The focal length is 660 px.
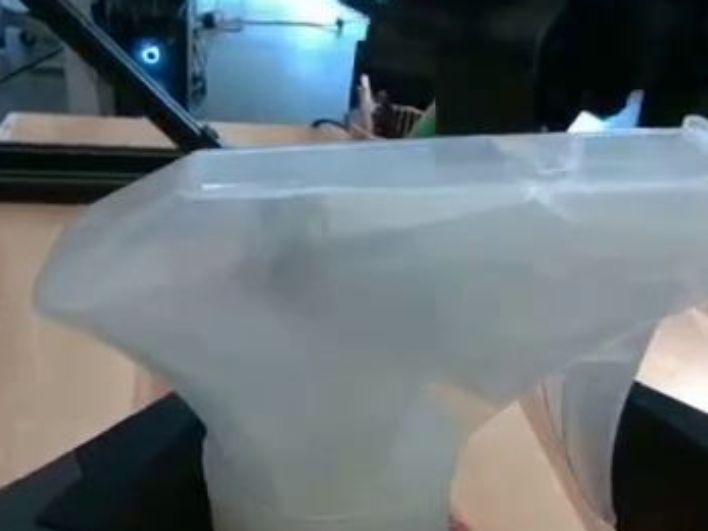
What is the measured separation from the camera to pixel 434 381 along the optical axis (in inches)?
2.85

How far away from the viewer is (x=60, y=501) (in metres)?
0.063

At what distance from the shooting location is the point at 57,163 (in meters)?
0.587

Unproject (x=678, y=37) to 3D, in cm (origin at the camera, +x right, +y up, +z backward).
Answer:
(8.9, 6.2, -18.1)

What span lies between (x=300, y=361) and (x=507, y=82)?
133 millimetres

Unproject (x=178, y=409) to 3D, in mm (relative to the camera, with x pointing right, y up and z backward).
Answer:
(-23, -19, -86)

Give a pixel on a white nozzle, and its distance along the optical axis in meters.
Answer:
(430,251), 0.064 meters

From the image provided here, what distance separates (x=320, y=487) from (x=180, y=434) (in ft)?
0.060

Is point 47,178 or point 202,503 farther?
point 47,178

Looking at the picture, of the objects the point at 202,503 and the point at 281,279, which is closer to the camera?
the point at 281,279

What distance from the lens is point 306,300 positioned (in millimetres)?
66

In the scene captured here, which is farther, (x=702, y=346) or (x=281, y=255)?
(x=702, y=346)

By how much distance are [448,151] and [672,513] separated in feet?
0.175

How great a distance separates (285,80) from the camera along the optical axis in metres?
2.748

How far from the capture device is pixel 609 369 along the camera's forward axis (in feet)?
0.275

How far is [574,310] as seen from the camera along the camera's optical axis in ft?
0.227

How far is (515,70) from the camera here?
17.7 centimetres
